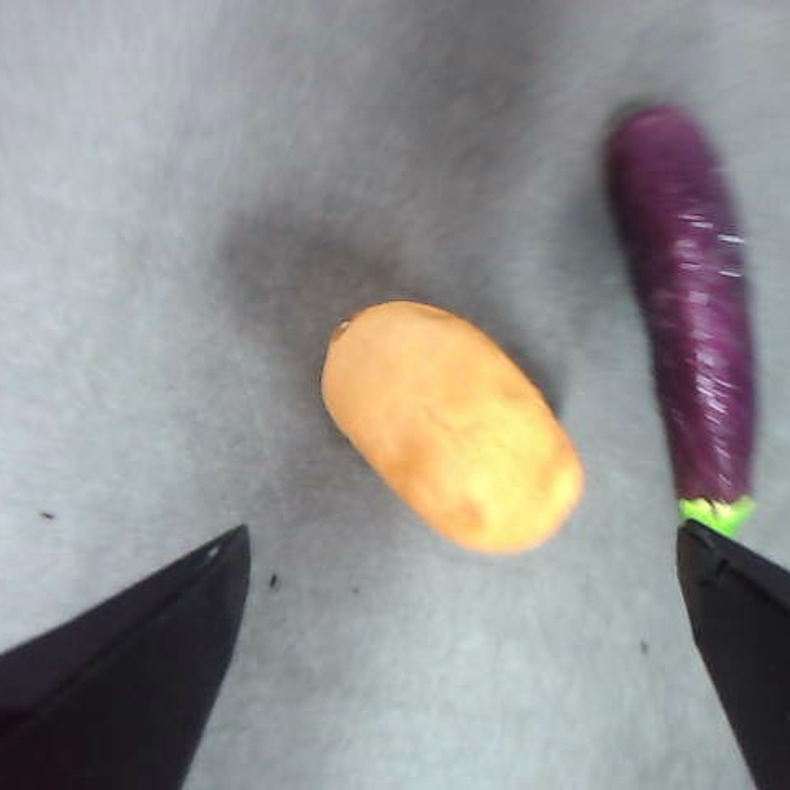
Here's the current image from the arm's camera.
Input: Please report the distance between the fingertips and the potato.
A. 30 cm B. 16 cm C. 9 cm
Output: C
